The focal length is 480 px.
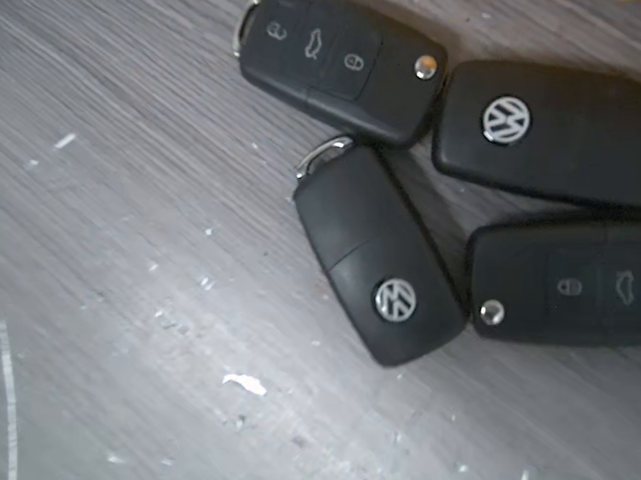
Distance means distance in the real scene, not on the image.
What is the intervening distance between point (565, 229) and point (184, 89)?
140 millimetres

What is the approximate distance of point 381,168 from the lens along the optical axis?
14.9 cm

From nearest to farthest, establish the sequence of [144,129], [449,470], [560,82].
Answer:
[560,82], [449,470], [144,129]

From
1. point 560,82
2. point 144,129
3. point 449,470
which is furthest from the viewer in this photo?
point 144,129

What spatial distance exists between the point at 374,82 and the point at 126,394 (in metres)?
0.147

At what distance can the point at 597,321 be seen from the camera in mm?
132

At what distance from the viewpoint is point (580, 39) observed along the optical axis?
0.485 feet

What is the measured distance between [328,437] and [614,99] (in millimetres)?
133

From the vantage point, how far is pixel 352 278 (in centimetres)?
15.1

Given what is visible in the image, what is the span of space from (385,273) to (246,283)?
57 millimetres

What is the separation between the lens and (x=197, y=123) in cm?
18.3

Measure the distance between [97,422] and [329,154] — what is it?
14.0cm

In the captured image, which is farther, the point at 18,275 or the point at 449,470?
the point at 18,275

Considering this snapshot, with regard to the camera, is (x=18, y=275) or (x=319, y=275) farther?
(x=18, y=275)

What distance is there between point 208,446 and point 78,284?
8.1 cm

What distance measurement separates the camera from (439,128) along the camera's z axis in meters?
0.145

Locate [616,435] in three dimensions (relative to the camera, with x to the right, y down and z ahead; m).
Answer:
(0.090, 0.056, 0.148)

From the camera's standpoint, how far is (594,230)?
0.132 m

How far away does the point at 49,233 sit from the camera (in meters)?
0.202

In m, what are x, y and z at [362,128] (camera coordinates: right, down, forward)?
(0.013, -0.032, 0.151)

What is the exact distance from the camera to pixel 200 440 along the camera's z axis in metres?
0.186

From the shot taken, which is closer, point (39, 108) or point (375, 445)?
point (375, 445)

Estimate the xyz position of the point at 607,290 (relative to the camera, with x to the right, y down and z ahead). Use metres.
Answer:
(0.078, 0.013, 0.131)
